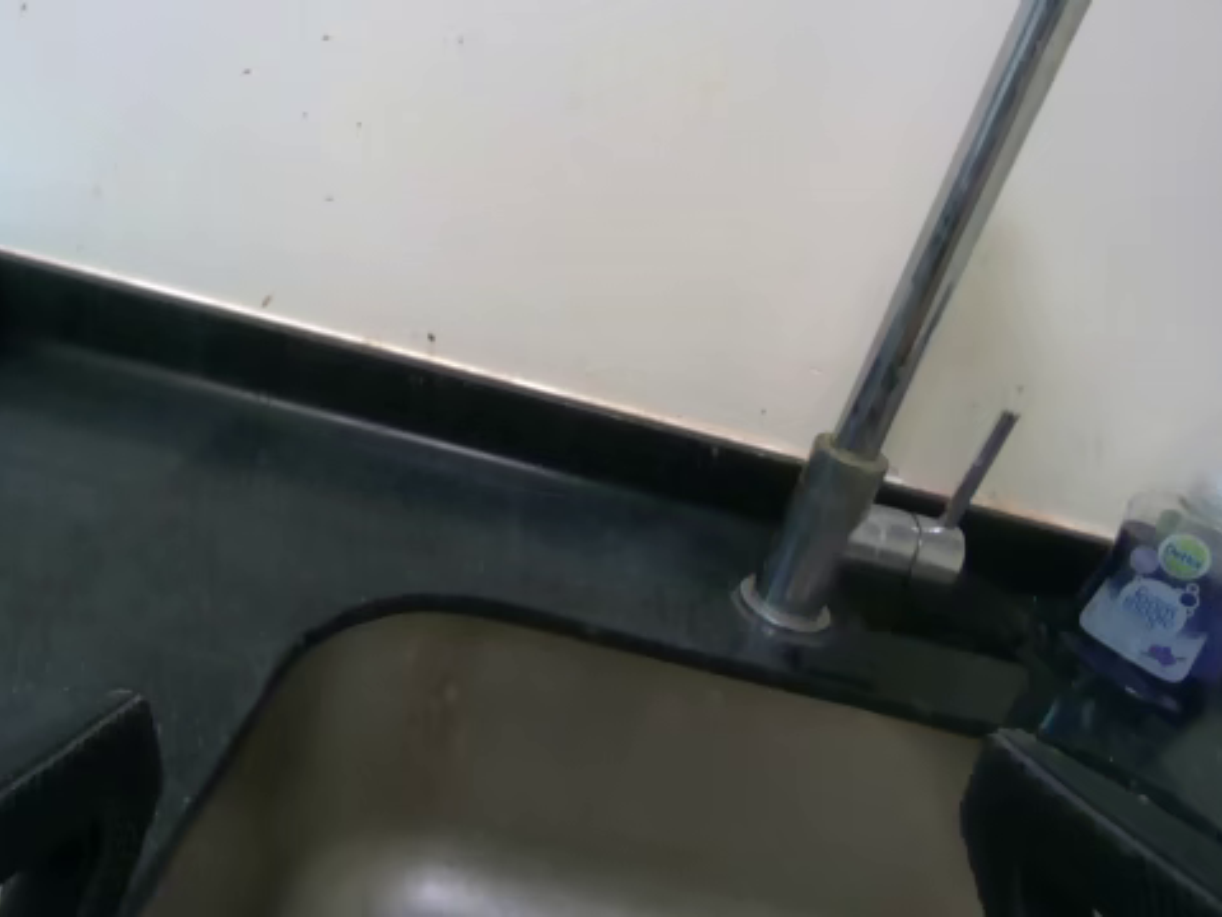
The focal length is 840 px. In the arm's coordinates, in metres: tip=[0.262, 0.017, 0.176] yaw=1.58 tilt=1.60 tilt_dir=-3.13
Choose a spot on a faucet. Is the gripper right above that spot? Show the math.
Faucet: pixel (902, 332)
Spot straight below the gripper: below the picture
Offset right in the picture ≈ 0.149 m
Offset up in the picture ≈ 0.277 m
Picture right, in the arm's axes = (cos(yaw), sin(yaw)) = (cos(1.58), sin(1.58)) = (-0.009, 1.000)
Picture up, in the arm's axes = (-sin(yaw), cos(yaw)) = (-1.000, -0.009)
Move = offset right × picture right + offset up × picture up = 0.149 × (-0.009, 1.000) + 0.277 × (-1.000, -0.009) = (-0.278, 0.147) m
Target = tip + move = (0.262, 0.017) + (-0.278, 0.147) = (-0.016, 0.164) m
Length of the move = √((-0.278)² + 0.147²) = 0.314 m
Lined up (within 0.02 m)? 0.314 ≥ 0.02, so no
